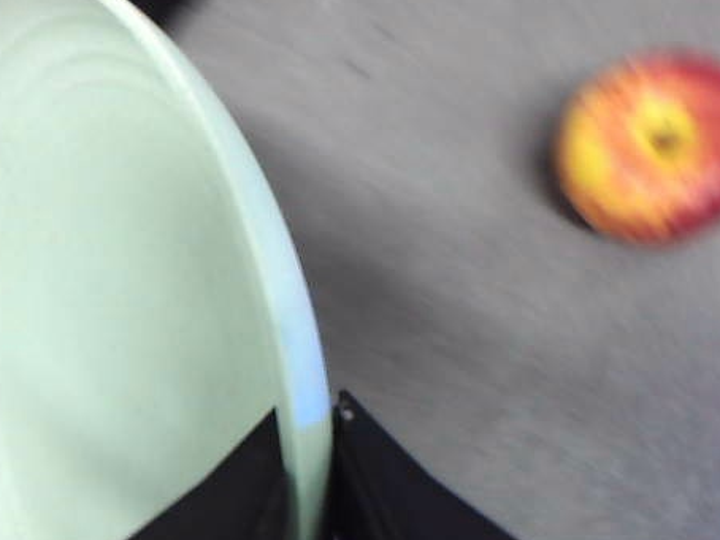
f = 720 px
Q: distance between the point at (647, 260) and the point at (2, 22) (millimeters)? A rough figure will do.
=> Roughly 257 millimetres
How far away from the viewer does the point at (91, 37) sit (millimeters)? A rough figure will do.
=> Roughly 152 millimetres
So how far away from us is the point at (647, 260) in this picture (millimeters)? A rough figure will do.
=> Roughly 311 millimetres
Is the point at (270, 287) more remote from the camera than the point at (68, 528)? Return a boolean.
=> False
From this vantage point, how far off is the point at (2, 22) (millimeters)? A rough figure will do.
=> Roughly 164 millimetres
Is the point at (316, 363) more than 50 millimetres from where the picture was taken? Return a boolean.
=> True
